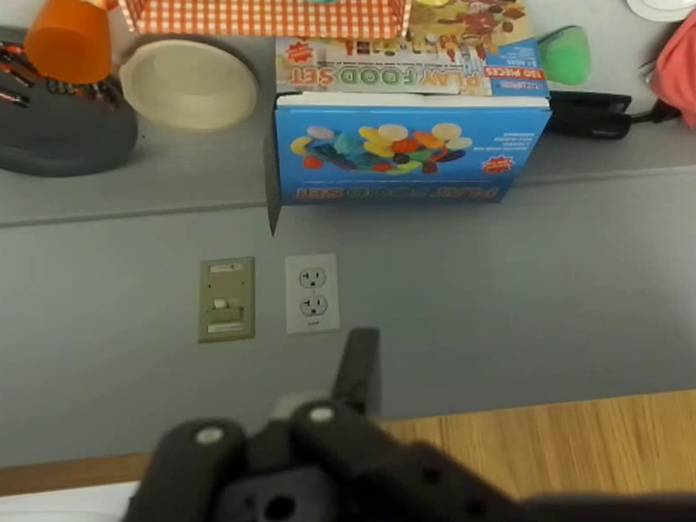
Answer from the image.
**Question:** Quick one: depth of the spot at x=69, y=103? Use a full sentence.
**Answer:** The estimated depth of the spot at x=69, y=103 from the camera is 85.3 centimeters.

**Question:** Quick one: depth of the spot at x=205, y=219? Use a full sentence.
**Answer:** The estimated depth of the spot at x=205, y=219 from the camera is 91.9 centimeters.

**Question:** Quick one: depth of the spot at x=657, y=344? Use a full sentence.
**Answer:** The estimated depth of the spot at x=657, y=344 from the camera is 79.8 centimeters.

